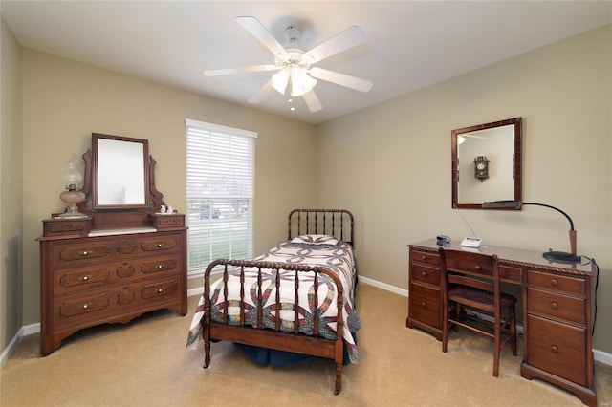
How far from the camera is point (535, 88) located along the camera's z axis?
2.36 m

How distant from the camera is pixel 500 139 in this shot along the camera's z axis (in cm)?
256

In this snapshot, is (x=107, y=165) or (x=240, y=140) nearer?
(x=107, y=165)

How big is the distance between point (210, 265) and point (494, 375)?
2269 millimetres

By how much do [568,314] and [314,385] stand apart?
1.80m

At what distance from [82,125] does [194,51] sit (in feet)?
4.69

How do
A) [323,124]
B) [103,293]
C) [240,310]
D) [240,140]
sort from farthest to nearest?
[323,124]
[240,140]
[103,293]
[240,310]

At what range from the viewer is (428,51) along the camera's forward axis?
2375mm

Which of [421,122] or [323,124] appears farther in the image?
[323,124]

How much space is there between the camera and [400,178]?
343 cm

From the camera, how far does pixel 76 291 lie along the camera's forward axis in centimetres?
226

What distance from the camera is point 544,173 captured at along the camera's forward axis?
2328mm

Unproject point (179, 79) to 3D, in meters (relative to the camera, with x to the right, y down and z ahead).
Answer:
(-1.47, -1.44, 2.97)

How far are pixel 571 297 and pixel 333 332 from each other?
1618 millimetres

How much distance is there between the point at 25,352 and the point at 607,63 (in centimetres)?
530

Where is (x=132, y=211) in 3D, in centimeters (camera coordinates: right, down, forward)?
(-197, 9, 291)

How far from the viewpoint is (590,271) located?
1680 mm

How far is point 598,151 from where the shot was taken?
6.79ft

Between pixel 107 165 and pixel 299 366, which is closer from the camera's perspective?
pixel 299 366

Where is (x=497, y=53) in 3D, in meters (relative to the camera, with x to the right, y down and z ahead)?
(1.81, -1.42, 2.42)

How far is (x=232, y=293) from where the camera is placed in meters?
1.98

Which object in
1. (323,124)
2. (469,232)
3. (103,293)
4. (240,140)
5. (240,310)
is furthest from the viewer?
(323,124)

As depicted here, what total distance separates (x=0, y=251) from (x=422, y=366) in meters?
3.43
